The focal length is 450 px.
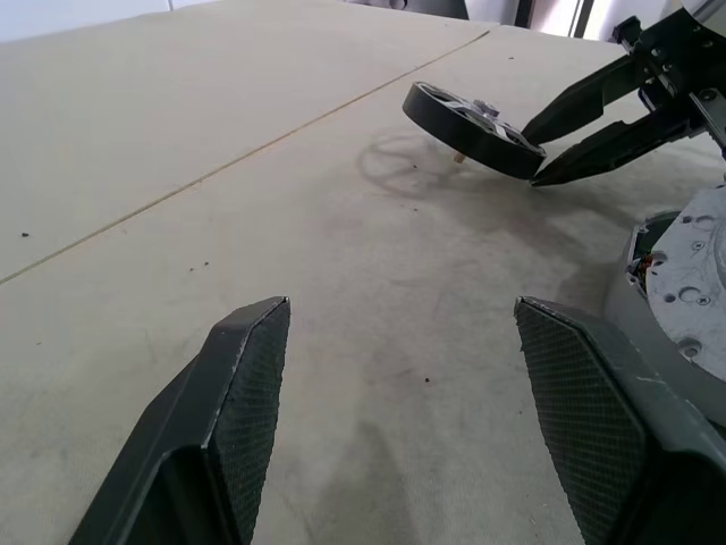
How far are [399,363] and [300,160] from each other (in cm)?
14.8

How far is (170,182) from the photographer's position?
0.750 feet

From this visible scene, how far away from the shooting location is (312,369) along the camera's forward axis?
13.9cm

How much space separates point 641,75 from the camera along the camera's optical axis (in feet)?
0.669

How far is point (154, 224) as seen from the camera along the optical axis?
198 millimetres

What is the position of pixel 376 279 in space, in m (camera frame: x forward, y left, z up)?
(0.173, -0.005, -0.002)

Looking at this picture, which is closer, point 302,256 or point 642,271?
point 642,271

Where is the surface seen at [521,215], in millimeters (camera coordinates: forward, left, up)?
(210, -75, 28)

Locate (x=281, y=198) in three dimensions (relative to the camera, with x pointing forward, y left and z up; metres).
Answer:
(0.218, 0.039, 0.037)

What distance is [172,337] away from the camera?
146 millimetres

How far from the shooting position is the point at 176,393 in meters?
0.065

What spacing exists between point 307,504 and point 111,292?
0.109 meters

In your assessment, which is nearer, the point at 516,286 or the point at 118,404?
the point at 118,404

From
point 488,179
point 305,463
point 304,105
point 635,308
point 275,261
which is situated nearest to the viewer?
point 305,463

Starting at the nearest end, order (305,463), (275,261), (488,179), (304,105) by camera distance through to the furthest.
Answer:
(305,463)
(275,261)
(488,179)
(304,105)

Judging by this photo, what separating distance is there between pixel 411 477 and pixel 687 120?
19.1 cm

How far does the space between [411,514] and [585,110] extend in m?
0.215

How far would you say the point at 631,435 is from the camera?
0.059m

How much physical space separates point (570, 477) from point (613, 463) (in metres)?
0.015

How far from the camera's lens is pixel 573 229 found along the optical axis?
0.660ft

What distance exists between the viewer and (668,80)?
0.621ft

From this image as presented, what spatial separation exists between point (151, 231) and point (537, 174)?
190 millimetres
